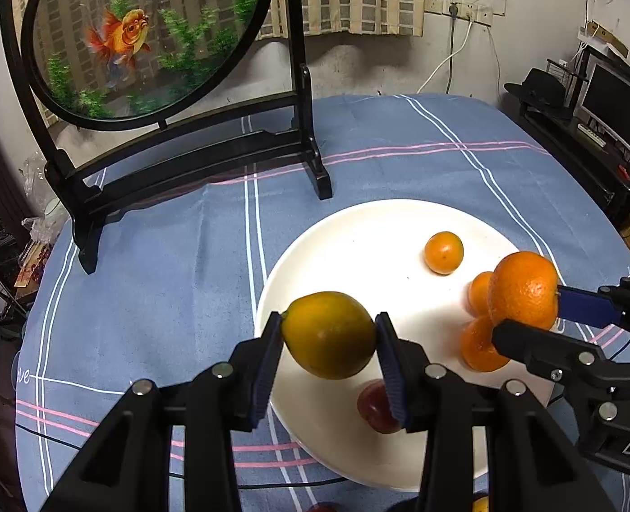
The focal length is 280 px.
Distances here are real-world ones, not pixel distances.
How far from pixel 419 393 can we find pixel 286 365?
0.14 m

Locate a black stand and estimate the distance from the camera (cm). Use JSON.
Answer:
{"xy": [184, 160], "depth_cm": 31.0}

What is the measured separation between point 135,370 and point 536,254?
12.29 inches

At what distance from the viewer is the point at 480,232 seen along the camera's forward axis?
24.0cm

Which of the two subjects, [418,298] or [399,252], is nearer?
[418,298]

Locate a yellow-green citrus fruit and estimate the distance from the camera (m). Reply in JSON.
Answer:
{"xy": [329, 334], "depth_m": 0.103}

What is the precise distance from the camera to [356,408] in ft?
0.58

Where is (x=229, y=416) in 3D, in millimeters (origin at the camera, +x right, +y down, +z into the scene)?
(-25, 45, 66)

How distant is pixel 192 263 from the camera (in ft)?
0.89

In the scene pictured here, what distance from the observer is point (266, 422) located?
0.18 m

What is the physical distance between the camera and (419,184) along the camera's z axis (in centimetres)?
31.3

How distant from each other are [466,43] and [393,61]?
335mm

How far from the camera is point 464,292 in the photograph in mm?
228

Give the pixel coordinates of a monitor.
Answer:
(621, 106)

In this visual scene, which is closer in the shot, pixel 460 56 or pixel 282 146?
pixel 282 146

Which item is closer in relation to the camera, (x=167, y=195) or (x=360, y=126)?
(x=167, y=195)

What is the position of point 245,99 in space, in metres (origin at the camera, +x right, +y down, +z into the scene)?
(-0.254, -0.556, 0.853)

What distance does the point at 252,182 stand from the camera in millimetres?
354

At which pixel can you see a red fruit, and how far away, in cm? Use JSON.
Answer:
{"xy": [375, 406], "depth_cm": 15.1}

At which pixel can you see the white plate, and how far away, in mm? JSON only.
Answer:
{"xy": [373, 228], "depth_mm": 262}

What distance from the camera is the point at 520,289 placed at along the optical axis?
9.4cm

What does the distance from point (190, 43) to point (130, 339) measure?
0.31 m
